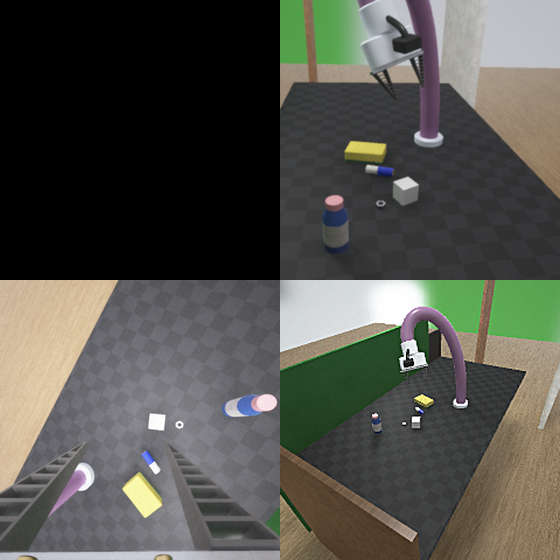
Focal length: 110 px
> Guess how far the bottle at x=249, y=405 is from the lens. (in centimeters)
About 21.4 centimeters.
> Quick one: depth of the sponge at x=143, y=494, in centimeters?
About 31.0 centimeters.
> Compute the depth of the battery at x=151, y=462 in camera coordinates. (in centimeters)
About 31.8 centimeters.
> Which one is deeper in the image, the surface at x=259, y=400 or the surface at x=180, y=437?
The surface at x=180, y=437.
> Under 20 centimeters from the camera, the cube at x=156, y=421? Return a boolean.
False
